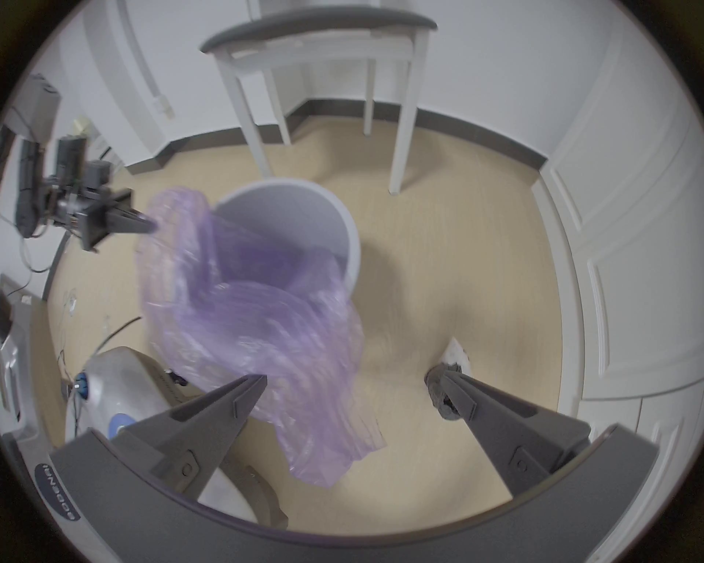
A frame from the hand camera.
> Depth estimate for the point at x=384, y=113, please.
The camera is 67.6 cm from the point at x=384, y=113.
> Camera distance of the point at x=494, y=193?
The depth is 54.3 cm.
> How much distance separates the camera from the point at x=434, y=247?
Depth: 46.2 cm.
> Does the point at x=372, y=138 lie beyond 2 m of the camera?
no
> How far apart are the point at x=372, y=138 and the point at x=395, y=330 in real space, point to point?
About 72.7 cm apart.
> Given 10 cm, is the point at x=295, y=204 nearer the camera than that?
no
